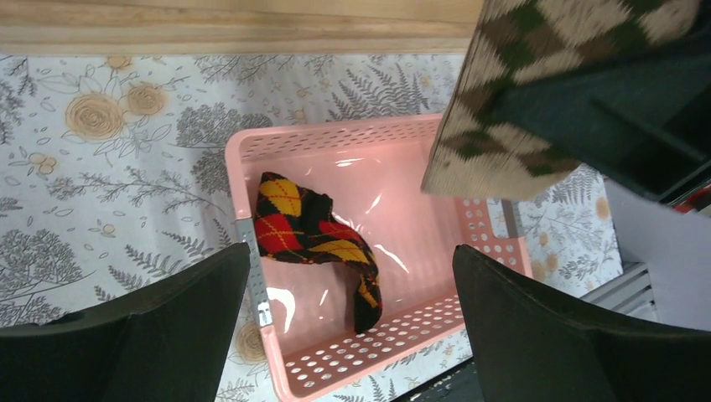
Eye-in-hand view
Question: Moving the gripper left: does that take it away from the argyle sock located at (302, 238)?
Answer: No

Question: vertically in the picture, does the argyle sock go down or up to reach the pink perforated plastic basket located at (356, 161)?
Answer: Up

